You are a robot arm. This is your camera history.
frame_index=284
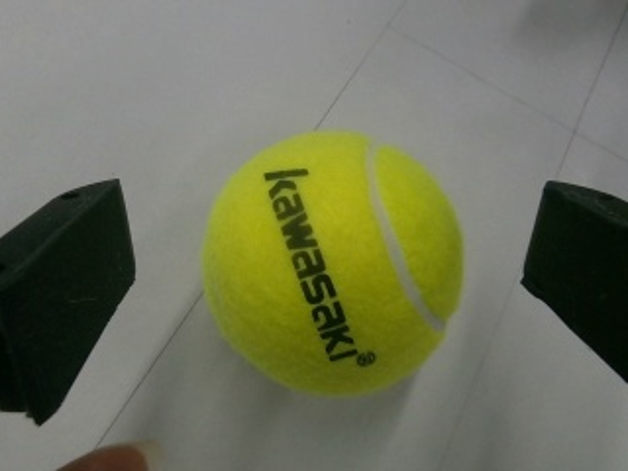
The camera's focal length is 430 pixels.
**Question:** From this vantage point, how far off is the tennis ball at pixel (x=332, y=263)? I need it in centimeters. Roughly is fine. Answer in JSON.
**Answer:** {"estimate_cm": 8}

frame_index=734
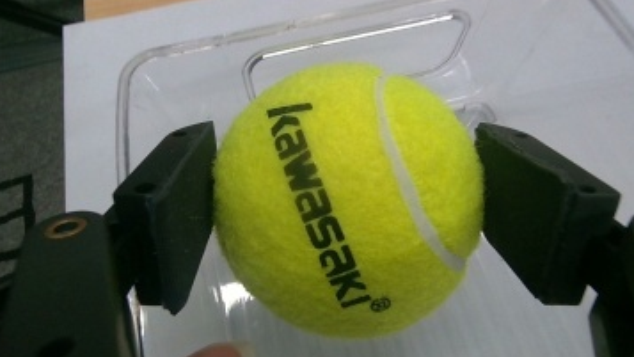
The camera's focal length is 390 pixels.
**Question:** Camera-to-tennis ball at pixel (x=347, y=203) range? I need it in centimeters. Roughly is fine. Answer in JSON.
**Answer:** {"estimate_cm": 8}

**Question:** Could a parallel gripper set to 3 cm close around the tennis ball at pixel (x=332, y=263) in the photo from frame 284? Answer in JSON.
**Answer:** {"estimate": false}

